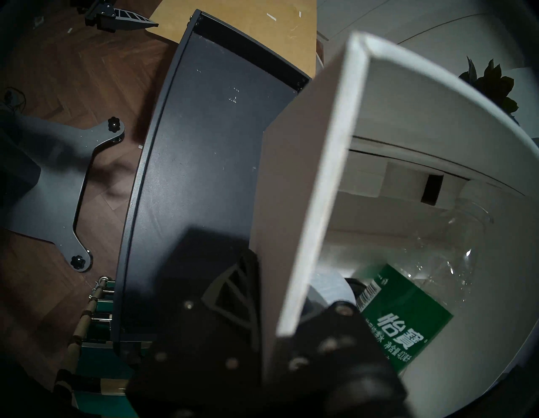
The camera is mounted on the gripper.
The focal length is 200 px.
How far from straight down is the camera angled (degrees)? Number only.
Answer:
37
